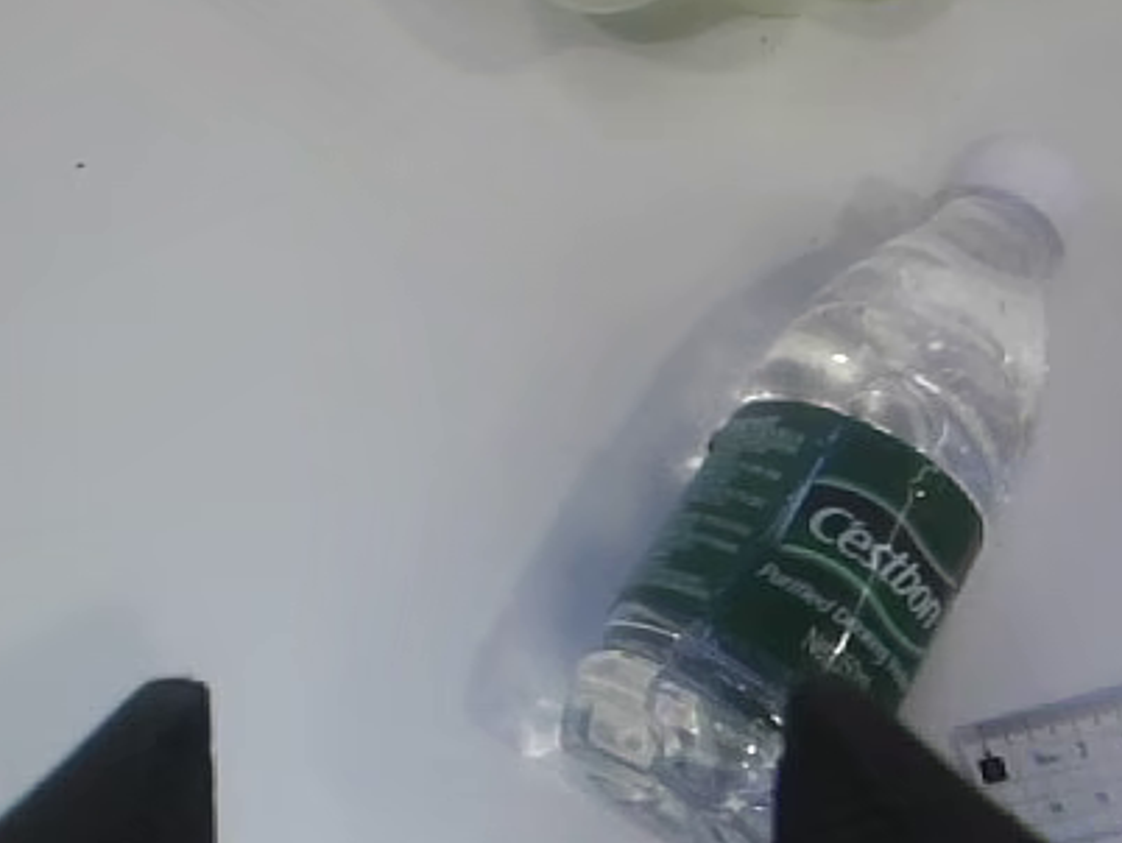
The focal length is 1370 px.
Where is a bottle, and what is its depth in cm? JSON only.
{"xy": [819, 542], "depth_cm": 27.0}
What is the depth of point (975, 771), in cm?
30.8
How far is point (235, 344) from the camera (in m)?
0.36
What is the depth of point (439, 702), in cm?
31.9
